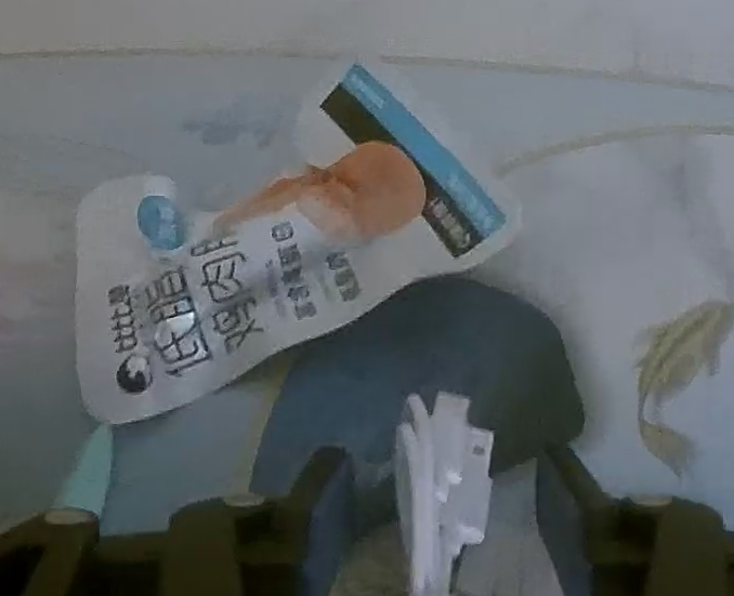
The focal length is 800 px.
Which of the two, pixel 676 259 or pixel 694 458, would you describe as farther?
pixel 676 259

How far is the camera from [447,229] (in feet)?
0.66

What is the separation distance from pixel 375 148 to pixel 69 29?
0.585 feet

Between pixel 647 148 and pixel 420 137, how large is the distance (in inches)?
2.83

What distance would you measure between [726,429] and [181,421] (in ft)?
0.42

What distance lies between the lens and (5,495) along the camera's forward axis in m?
0.18

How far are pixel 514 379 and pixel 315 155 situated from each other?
82 millimetres

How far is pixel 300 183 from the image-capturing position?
0.22m

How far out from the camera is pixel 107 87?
0.28 meters

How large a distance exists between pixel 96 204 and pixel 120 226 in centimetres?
1.3

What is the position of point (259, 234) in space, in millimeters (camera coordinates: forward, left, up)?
(198, 27, 16)

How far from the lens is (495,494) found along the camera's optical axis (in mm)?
168

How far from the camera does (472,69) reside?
0.26m

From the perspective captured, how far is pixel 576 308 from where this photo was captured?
0.643 ft

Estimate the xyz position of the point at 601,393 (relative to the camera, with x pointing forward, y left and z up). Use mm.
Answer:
(181, -54, -22)

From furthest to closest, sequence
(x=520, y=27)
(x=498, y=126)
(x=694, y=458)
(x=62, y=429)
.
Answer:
(x=520, y=27), (x=498, y=126), (x=62, y=429), (x=694, y=458)

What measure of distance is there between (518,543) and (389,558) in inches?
1.05

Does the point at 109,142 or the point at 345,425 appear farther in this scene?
the point at 109,142

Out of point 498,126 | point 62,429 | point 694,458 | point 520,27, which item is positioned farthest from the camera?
point 520,27

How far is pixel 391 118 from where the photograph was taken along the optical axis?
0.691 ft

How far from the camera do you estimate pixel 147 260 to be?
20.3 centimetres

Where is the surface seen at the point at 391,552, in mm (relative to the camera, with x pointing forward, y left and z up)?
(162, -4, -53)

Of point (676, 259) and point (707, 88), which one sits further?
point (707, 88)
